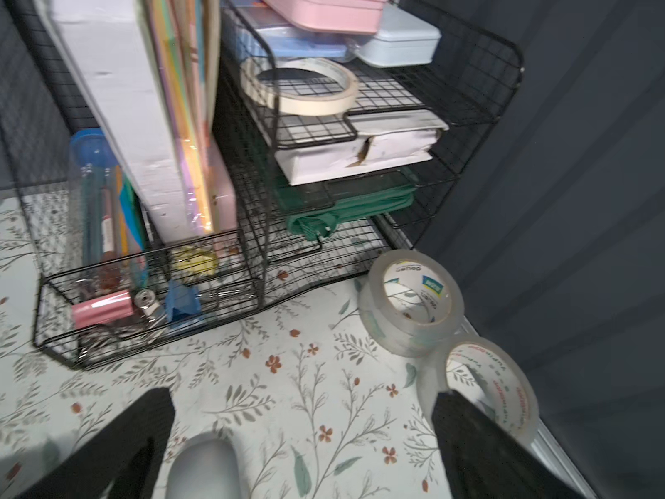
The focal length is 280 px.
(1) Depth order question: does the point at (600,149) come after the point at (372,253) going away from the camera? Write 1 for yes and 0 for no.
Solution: 0
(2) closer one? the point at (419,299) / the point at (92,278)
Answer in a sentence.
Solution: The point at (92,278) sits closer.
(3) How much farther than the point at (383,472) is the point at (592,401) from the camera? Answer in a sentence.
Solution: The point at (592,401) is 6.4 cm farther back.
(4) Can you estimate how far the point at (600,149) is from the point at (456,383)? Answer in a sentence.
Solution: I get 24.8 cm.
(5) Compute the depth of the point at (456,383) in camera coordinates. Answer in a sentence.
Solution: It's about 33.0 cm away.
